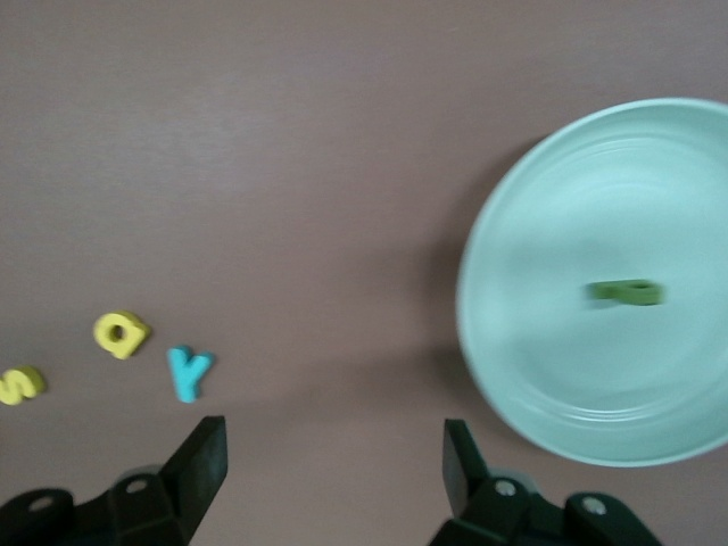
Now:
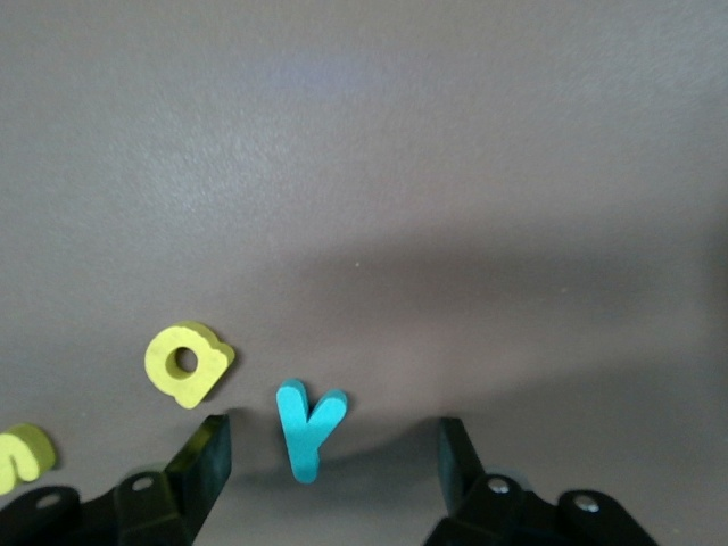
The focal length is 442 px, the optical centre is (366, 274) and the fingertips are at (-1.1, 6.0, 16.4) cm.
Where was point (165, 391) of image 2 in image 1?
[107, 349]
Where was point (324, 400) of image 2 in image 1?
[195, 357]
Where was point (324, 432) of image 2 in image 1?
[195, 375]
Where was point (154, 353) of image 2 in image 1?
[99, 327]
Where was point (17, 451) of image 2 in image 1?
[21, 379]
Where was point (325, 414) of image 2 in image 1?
[196, 365]
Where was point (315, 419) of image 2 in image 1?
[190, 367]
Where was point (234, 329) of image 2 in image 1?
[149, 316]
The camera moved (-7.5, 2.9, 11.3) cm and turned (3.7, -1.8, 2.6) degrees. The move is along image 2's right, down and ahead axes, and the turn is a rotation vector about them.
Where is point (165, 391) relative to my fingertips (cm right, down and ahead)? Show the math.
Same point in image 1: (107, 349)
Lens distortion: small
Without the rotation = (107, 349) rotated by (-3.7, 1.8, -2.6) degrees = (126, 389)
Disparity in x = 126 − 165 = -39 px
Pixels from centre = 126 − 366 = -240 px
Depth = (focal length × move right − pixels from centre × move ahead) / disparity = (442 × (-7.5) − (-240) × 11.3) / (-39) = (-3315 − (-2712)) / (-39) = -603 / (-39) = 15.5 cm
Right of the camera = (x − centre x) × depth / focal length = (165 − 366) × 15.5 / 442 = -7.0 cm
Down from the camera = (y − centre y) × depth / focal length = (391 − 274) × 15.5 / 442 = 4.1 cm
From the fingertips = (right, down, depth) − fingertips = (-7.0, 4.1, 15.5) − (-1.1, 6.0, 16.4) = (-5.9, -1.9, -0.9) cm
Between the fingers? no
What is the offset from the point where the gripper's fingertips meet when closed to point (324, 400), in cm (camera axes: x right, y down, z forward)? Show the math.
Same point in image 1: (195, 357)
Lens distortion: small
Without the rotation = (195, 357) rotated by (-3.7, 1.8, -2.6) degrees = (213, 393)
Disparity in x = 213 − 324 = -111 px
Pixels from centre = 213 − 366 = -153 px
Depth = (focal length × move right − pixels from centre × move ahead) / disparity = (442 × (-7.5) − (-153) × 11.3) / (-111) = (-3315 − (-1728.9)) / (-111) = -1586.1 / (-111) = 14.3 cm
Right of the camera = (x − centre x) × depth / focal length = (324 − 366) × 14.3 / 442 = -1.4 cm
Down from the camera = (y − centre y) × depth / focal length = (400 − 274) × 14.3 / 442 = 4.1 cm
From the fingertips = (right, down, depth) − fingertips = (-1.4, 4.1, 14.3) − (-1.1, 6.0, 16.4) = (-0.3, -1.9, -2.1) cm
Between the fingers? no
